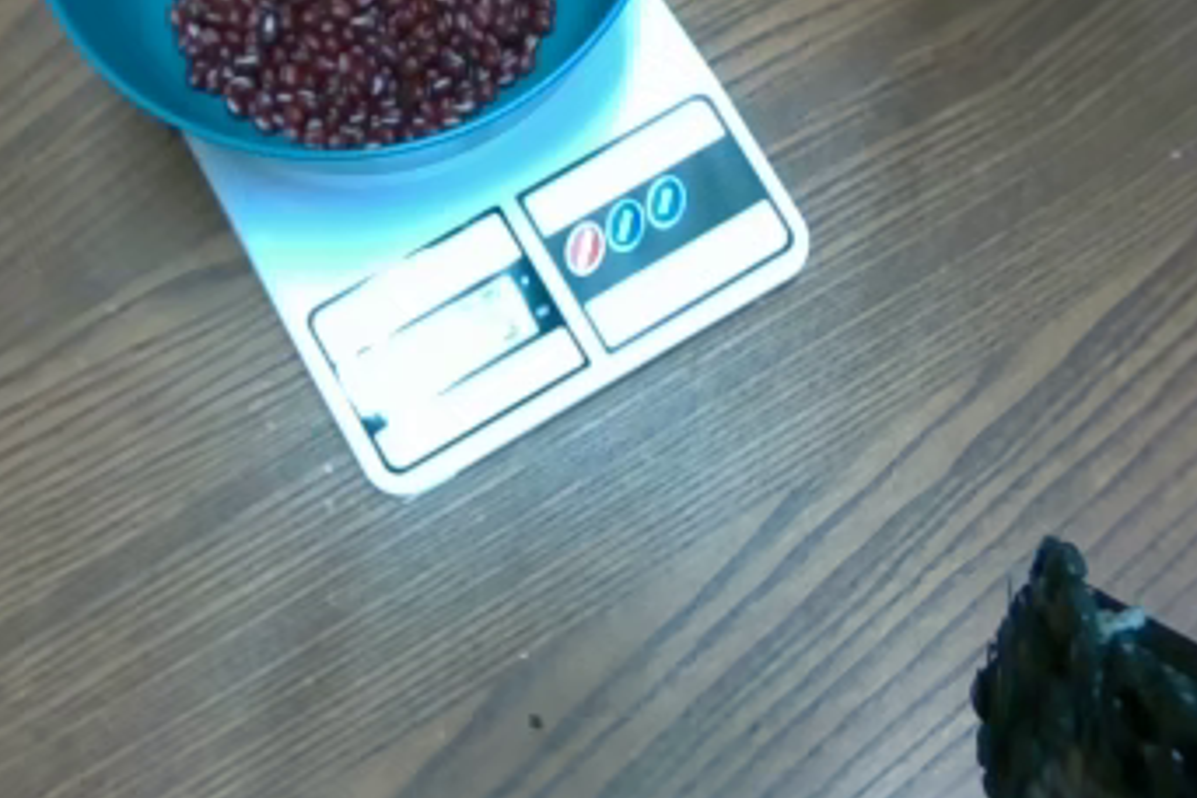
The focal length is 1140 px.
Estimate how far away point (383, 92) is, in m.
0.32
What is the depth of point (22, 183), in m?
0.38
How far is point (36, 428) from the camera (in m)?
0.35
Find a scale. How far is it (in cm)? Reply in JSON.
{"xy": [484, 278], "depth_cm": 34.2}
